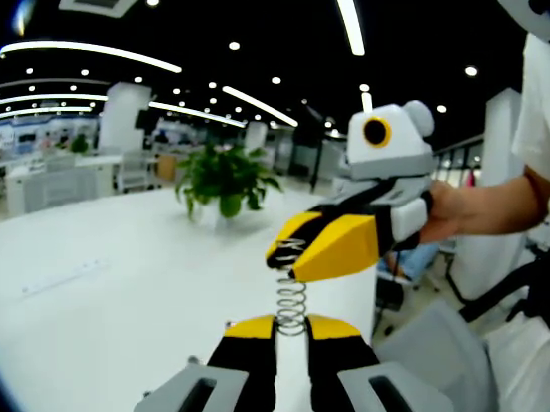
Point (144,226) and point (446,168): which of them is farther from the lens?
Point (446,168)
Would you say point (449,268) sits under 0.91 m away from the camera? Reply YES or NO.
NO
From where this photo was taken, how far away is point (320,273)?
0.09 m
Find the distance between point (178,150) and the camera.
4.99 m
